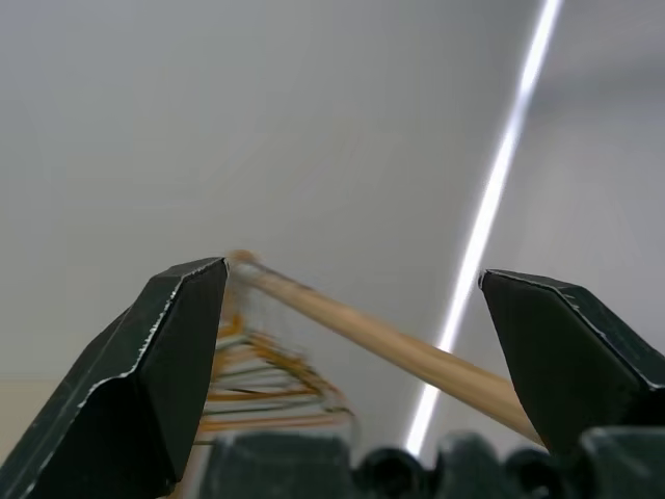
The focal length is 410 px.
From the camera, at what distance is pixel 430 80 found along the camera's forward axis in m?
0.830

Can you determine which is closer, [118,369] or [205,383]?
[118,369]

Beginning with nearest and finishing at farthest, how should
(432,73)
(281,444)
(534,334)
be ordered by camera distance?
(281,444), (534,334), (432,73)

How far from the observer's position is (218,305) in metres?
0.096

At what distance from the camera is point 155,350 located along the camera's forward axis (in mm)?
61

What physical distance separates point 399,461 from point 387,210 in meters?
0.774

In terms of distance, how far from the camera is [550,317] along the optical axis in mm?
75

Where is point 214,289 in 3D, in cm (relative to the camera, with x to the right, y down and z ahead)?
(-2.5, 0.9, 9.1)

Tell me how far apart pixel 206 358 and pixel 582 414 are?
0.069m

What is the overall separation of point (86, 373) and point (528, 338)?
0.261ft

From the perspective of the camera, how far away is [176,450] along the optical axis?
68 millimetres

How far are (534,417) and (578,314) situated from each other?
0.026 meters

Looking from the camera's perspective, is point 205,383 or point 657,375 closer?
point 657,375

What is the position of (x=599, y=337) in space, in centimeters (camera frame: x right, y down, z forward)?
(4.3, 1.4, 6.5)

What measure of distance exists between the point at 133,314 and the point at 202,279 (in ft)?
0.055

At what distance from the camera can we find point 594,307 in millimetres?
70

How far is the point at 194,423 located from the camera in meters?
0.077

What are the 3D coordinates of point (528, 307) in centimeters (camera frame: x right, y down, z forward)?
(4.1, 1.2, 8.3)

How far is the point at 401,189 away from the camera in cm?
83.0

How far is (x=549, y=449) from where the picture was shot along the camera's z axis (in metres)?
0.077

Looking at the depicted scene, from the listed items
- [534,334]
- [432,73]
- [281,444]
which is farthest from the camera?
[432,73]

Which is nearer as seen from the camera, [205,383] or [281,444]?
[281,444]

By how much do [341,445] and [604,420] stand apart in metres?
0.043
